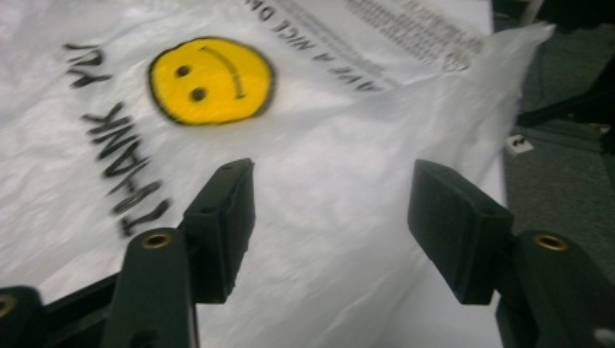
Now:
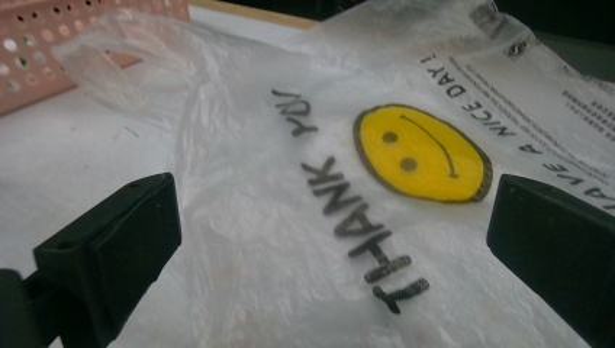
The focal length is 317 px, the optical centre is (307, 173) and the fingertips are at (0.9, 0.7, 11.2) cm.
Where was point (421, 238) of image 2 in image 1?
[185, 160]
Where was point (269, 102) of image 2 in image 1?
[60, 58]
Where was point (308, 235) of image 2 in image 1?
[71, 185]
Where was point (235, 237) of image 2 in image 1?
out of view
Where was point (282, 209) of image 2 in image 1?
[44, 165]
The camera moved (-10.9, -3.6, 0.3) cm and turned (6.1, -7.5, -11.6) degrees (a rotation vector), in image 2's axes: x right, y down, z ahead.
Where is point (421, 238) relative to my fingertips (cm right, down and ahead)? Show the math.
Same point in image 1: (185, 160)
Lens distortion: small
With the camera's turn undone = (185, 160) rotated by (-6.1, 7.5, 11.6) degrees = (232, 174)
Parallax in x = 232 − 421 = -189 px
Pixels from centre = 232 − 307 = -75 px
Depth = (focal length × move right − pixels from centre × move ahead) / parallax = (317 × (-10.9) − (-75) × 0.3) / (-189) = (-3455.3 − (-22.5)) / (-189) = -3432.8 / (-189) = 18.2 cm
Right of the camera = (x − centre x) × depth / focal length = (421 − 307) × 18.2 / 317 = 6.5 cm
Down from the camera = (y − centre y) × depth / focal length = (238 − 173) × 18.2 / 317 = 3.7 cm
From the fingertips = (right, down, depth) − fingertips = (6.5, 3.7, 18.2) − (0.9, 0.7, 11.2) = (5.6, 3.0, 7.0) cm
Between the fingers? no
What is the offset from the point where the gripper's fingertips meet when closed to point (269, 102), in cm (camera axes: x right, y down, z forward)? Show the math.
Same point in image 1: (60, 58)
Lens distortion: small
With the camera's turn undone = (60, 58) rotated by (-6.1, 7.5, 11.6) degrees = (149, 65)
Parallax in x = 149 − 269 = -120 px
Pixels from centre = 149 − 307 = -158 px
Depth = (focal length × move right − pixels from centre × move ahead) / parallax = (317 × (-10.9) − (-158) × 0.3) / (-120) = (-3455.3 − (-47.4)) / (-120) = -3407.9 / (-120) = 28.4 cm
Right of the camera = (x − centre x) × depth / focal length = (269 − 307) × 28.4 / 317 = -3.4 cm
Down from the camera = (y − centre y) × depth / focal length = (102 − 173) × 28.4 / 317 = -6.4 cm
From the fingertips = (right, down, depth) − fingertips = (-3.4, -6.4, 28.4) − (0.9, 0.7, 11.2) = (-4.3, -7.1, 17.2) cm
Between the fingers? no
